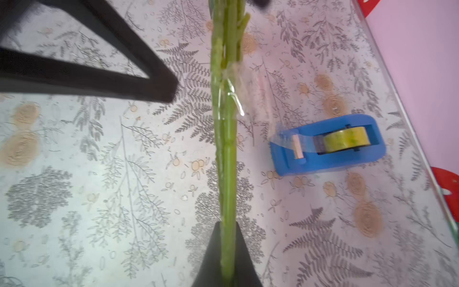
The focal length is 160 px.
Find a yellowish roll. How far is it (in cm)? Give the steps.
Location: (351, 138)
Edges: (344, 129), (347, 148)
Apparent span = √((347 - 344)² + (148 - 129)²) = 19 px
Physical span ≈ 1.9 cm
Depth = focal length × physical span / apparent span = 160 × 1.9 / 19 = 16.0 cm
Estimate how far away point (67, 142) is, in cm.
19.3
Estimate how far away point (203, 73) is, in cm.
23.9
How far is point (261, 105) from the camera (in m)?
0.235
